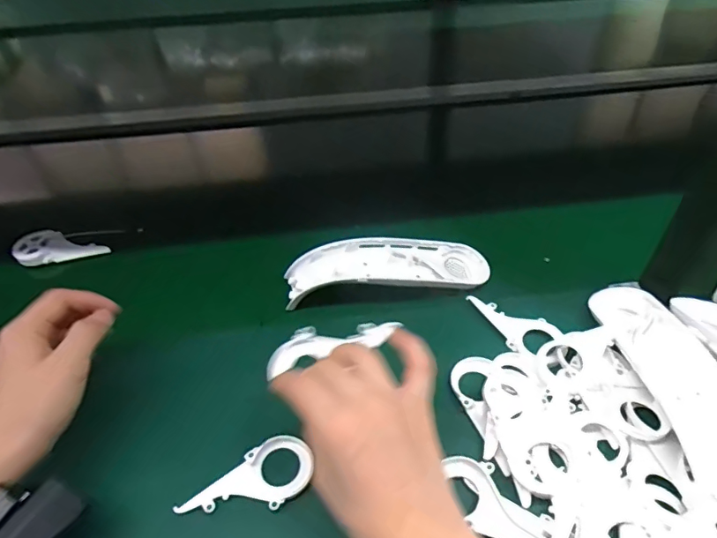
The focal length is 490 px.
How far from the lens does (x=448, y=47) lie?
1.196 meters

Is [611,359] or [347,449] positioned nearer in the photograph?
[347,449]

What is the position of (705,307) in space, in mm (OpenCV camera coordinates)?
(291, 32, 401)

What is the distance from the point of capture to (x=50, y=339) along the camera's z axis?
354mm

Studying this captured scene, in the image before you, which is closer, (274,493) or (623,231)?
(274,493)

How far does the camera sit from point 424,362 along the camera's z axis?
0.307m

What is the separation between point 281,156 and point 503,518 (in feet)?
2.989

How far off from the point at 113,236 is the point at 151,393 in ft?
0.766

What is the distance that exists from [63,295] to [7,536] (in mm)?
156

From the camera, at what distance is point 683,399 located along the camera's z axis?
344 mm

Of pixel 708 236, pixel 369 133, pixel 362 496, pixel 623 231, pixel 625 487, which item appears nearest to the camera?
pixel 362 496

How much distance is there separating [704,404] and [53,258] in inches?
24.15

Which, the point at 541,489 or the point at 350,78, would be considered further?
the point at 350,78

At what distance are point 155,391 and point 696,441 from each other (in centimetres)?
40.2

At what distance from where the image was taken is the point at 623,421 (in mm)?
355

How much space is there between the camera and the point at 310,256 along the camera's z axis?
481mm

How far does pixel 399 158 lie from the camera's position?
1269mm

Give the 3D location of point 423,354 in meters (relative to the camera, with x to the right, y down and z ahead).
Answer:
(0.042, 0.054, 0.313)

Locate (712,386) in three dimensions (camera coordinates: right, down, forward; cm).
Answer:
(25.5, 8.5, 34.5)

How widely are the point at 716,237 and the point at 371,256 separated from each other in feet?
0.954

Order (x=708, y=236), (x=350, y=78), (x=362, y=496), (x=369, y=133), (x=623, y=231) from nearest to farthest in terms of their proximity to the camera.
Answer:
(x=362, y=496), (x=708, y=236), (x=623, y=231), (x=369, y=133), (x=350, y=78)

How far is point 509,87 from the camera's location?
78.1 cm

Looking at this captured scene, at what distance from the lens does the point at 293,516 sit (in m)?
0.334
